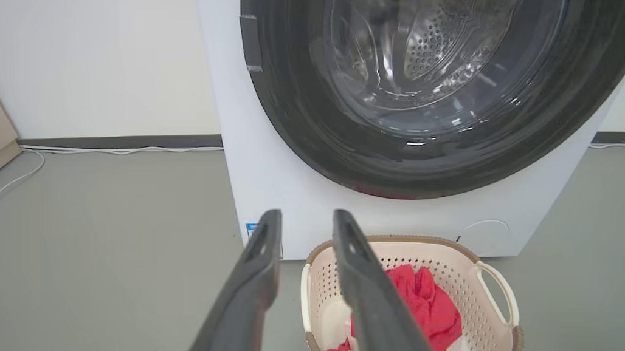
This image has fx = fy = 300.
For my depth test, please say which of the spot at pixel (401,76) and the spot at pixel (108,186) is the farther object. spot at pixel (108,186)
So how far away from us is the spot at pixel (321,76) in this picture (mm)? 414
How far is the spot at pixel (90,95) from where the picture was taken (mm)? 941
The spot at pixel (244,178) — depth (mm)? 516
Give the depth of the spot at pixel (121,181) relative to the camera. I need it in mm. 877
For this image, determine the depth of the spot at pixel (218,72). I need it in mm. 408
